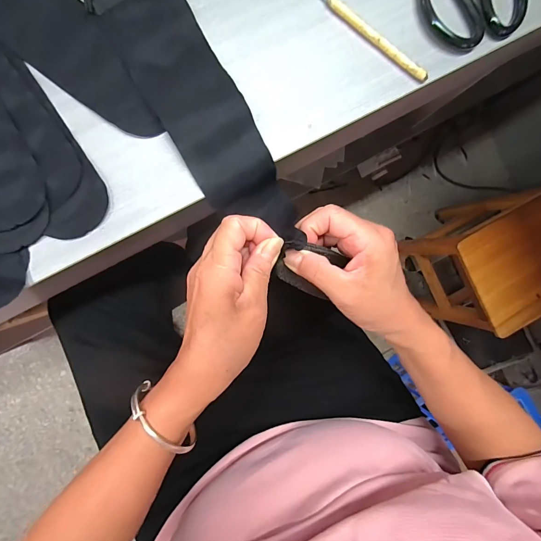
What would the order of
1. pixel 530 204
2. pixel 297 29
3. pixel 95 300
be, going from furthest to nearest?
pixel 530 204, pixel 95 300, pixel 297 29

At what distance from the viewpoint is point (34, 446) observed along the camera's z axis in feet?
3.06

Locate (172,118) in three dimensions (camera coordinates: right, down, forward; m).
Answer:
(-0.081, -0.125, 0.268)

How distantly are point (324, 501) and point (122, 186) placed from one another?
316 mm

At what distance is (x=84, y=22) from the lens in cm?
26.7

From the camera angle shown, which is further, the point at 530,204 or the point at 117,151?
the point at 530,204

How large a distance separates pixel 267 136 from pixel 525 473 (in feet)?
1.16

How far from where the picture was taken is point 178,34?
0.28 metres

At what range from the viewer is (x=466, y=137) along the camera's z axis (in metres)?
1.15

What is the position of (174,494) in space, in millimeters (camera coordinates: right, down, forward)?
(-113, 262, 388)

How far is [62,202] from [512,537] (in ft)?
1.25

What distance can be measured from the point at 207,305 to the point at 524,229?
70.7cm

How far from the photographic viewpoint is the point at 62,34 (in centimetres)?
26.5

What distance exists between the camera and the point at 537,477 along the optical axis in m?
0.26

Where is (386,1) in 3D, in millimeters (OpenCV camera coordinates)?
(110, -255, 308)

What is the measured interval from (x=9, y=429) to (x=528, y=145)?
5.628ft

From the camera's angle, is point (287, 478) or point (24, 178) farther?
point (287, 478)

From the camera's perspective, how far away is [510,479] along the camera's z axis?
27.5cm

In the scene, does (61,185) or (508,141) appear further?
(508,141)

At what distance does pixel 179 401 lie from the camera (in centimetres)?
22.8

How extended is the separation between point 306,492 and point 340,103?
34.9 cm

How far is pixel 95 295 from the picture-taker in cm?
43.0

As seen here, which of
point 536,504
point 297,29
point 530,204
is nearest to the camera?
point 536,504
